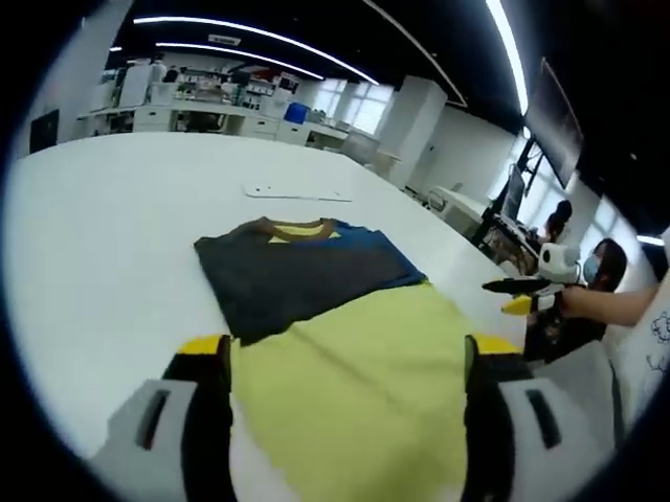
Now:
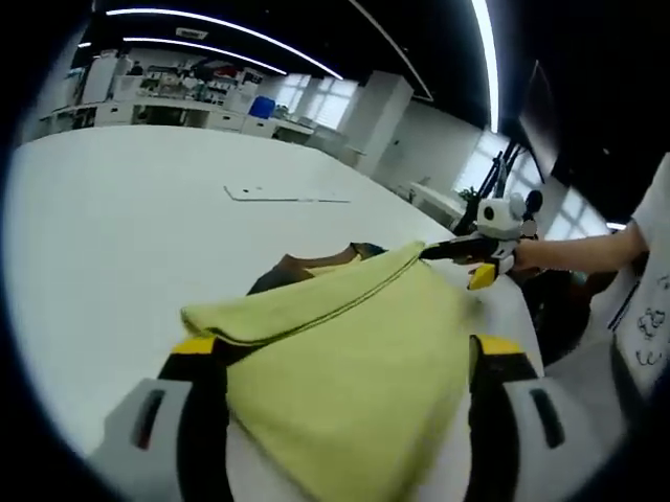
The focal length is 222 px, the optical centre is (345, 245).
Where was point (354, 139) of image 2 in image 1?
[387, 144]
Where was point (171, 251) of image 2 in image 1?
[195, 225]
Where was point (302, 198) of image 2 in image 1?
[305, 196]
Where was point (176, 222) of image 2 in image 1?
[201, 208]
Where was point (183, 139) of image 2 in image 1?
[215, 146]
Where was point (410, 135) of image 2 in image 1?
[445, 141]
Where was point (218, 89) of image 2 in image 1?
[257, 93]
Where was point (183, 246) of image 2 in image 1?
[204, 223]
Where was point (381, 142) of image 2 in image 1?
[416, 148]
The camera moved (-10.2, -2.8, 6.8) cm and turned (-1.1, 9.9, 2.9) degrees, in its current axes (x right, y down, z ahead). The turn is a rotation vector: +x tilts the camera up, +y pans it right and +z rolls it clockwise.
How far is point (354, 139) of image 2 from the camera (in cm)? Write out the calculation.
Same point in image 1: (387, 144)
Lens distortion: too large to triangulate
Estimated depth ~ 426.8 cm
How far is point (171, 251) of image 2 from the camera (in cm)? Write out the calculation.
Same point in image 1: (195, 225)
Lens distortion: too large to triangulate
Estimated depth ~ 16.2 cm
